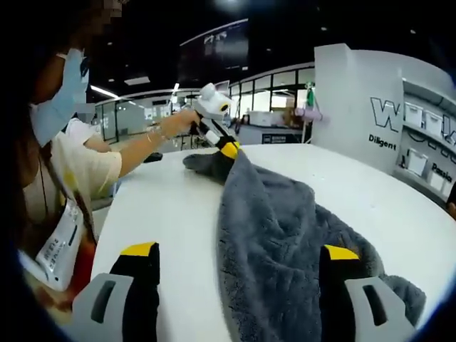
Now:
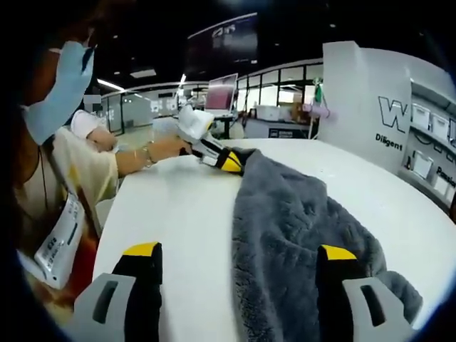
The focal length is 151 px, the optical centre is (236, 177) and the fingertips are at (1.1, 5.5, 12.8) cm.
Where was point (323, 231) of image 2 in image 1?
[314, 243]
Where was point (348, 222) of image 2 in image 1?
[340, 230]
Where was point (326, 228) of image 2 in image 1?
[317, 239]
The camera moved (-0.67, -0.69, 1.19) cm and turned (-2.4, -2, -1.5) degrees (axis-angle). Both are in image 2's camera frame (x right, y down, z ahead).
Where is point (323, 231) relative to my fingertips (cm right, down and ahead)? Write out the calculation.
Match in image 1: (314, 243)
Lens distortion: too large to triangulate
Estimated depth ~ 19.5 cm
Right of the camera ~ 13.6 cm
Down from the camera ~ 8.3 cm
Offset = (right, down, depth) - fingertips = (13.6, 8.3, 19.5) - (1.1, 5.5, 12.8) = (12.5, 2.8, 6.7) cm
Would the fingertips close on that exact spot? no
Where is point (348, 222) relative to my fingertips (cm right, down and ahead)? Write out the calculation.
Match in image 1: (340, 230)
Lens distortion: too large to triangulate
Estimated depth ~ 19.1 cm
Right of the camera ~ 18.7 cm
Down from the camera ~ 7.5 cm
Offset = (right, down, depth) - fingertips = (18.7, 7.5, 19.1) - (1.1, 5.5, 12.8) = (17.6, 2.0, 6.3) cm
Would the fingertips close on that exact spot? no
